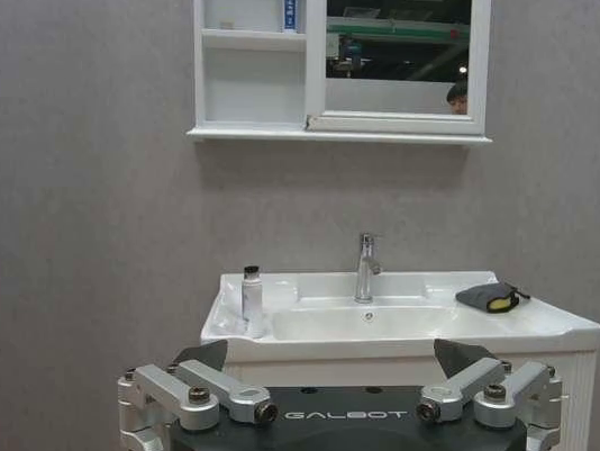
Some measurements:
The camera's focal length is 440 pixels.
the dark cap at (252, 270) depth from viewpoint:
0.9 m.
viewer distance to the dark folded towel:
1.1 m.
